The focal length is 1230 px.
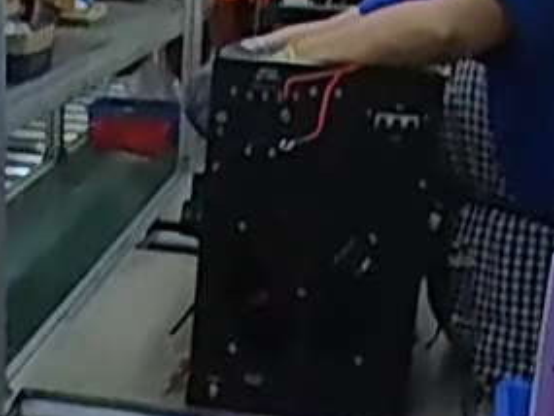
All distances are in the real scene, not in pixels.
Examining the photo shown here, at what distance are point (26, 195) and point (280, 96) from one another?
111.5cm

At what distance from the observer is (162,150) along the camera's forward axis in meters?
2.534

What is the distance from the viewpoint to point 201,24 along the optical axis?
228.7 cm

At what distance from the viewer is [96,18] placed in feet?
6.450

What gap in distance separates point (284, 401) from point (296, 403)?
0.014 meters

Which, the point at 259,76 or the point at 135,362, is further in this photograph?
the point at 135,362

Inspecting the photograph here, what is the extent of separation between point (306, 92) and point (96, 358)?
462 millimetres

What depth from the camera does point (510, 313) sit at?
154.9 centimetres

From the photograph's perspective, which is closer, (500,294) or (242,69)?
(242,69)

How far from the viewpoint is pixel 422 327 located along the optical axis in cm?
163.4

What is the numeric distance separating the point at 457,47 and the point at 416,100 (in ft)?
0.248

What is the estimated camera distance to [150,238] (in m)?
2.085

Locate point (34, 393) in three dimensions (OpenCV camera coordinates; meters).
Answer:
(-0.302, 0.232, 1.517)

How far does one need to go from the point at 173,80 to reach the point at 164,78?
0.022 metres

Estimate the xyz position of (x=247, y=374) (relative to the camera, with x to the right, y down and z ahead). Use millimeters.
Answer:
(-35, 199, 1481)

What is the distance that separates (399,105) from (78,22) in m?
0.775

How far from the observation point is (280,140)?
4.397 ft

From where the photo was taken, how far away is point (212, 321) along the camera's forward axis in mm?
1477

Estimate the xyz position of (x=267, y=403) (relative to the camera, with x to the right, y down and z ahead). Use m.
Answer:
(-0.012, 0.235, 1.491)

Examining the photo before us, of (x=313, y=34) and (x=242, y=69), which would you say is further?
(x=313, y=34)

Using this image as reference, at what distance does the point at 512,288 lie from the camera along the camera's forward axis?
5.047ft
